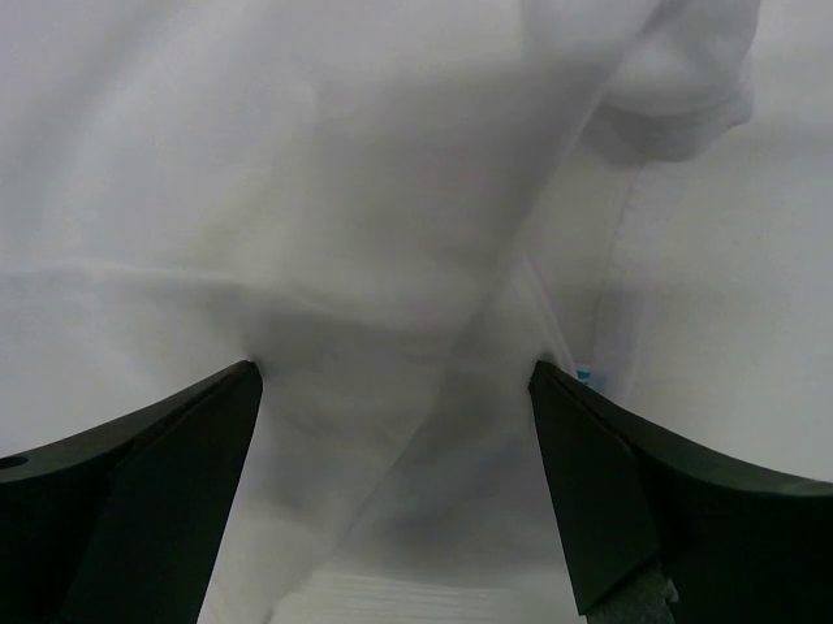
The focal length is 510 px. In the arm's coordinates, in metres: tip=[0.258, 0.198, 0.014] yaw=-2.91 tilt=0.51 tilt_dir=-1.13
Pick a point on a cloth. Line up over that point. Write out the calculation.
Cloth: pixel (290, 185)
Spot straight below the gripper: (395, 376)
Offset right in the picture: about -0.027 m
Offset up in the picture: about 0.055 m
Picture right, in the arm's axes = (cos(yaw), sin(yaw)) = (cos(-2.91), sin(-2.91)) = (-0.973, -0.230)
Picture up, in the arm's axes = (-sin(yaw), cos(yaw)) = (0.230, -0.973)
Move = offset right * picture right + offset up * picture up = -0.027 * (-0.973, -0.230) + 0.055 * (0.230, -0.973) = (0.039, -0.047) m
Goal = tip + move = (0.258, 0.198) + (0.039, -0.047) = (0.297, 0.151) m
Length of the move = sqrt(0.039^2 + (-0.047)^2) = 0.061 m
Lined up already (within 0.02 m)? 0.061 >= 0.02, so no
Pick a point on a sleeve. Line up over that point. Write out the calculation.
Sleeve: pixel (678, 91)
Spot straight below the gripper: (395, 376)
Offset right in the picture: about 0.066 m
Offset up in the picture: about 0.077 m
Picture right, in the arm's axes = (cos(yaw), sin(yaw)) = (cos(-2.91), sin(-2.91)) = (-0.973, -0.230)
Picture up, in the arm's axes = (-sin(yaw), cos(yaw)) = (0.230, -0.973)
Move = offset right * picture right + offset up * picture up = 0.066 * (-0.973, -0.230) + 0.077 * (0.230, -0.973) = (-0.047, -0.090) m
Goal = tip + move = (0.258, 0.198) + (-0.047, -0.090) = (0.211, 0.108) m
Length of the move = sqrt((-0.047)^2 + (-0.090)^2) = 0.102 m
Lined up already (within 0.02 m)? 0.102 >= 0.02, so no
